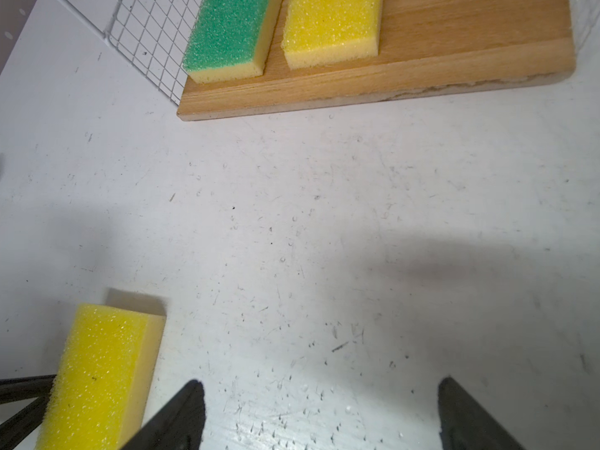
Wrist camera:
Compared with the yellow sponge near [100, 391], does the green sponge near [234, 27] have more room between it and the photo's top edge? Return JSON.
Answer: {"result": "no"}
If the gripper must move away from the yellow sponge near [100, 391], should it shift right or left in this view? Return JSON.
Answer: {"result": "right"}
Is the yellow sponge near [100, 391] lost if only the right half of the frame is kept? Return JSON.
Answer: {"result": "yes"}
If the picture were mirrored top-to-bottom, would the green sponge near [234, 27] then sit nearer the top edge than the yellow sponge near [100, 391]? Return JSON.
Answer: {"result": "no"}
